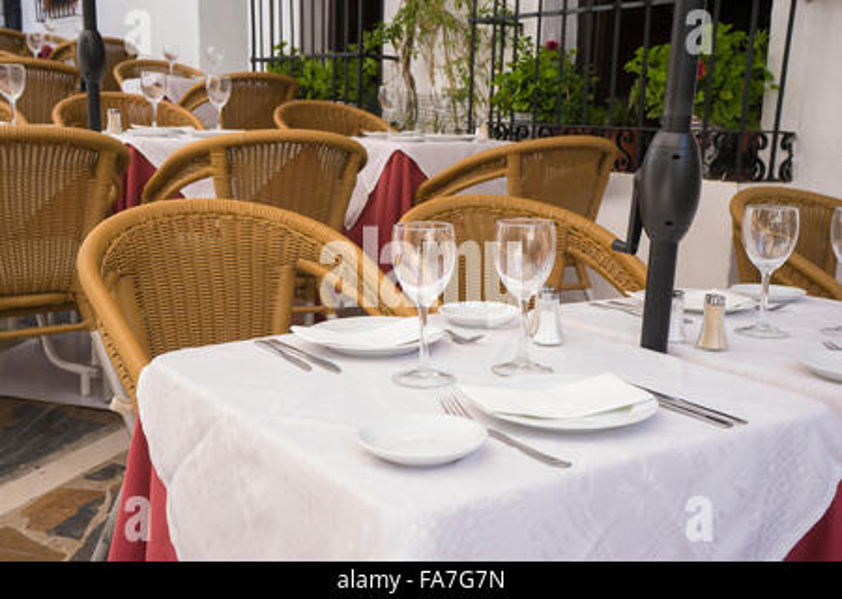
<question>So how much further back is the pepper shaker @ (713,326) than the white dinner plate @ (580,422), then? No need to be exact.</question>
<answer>0.4 m</answer>
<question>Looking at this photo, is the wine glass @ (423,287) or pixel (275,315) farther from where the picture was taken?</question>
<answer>pixel (275,315)</answer>
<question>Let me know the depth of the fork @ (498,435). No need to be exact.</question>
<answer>1.5 m</answer>
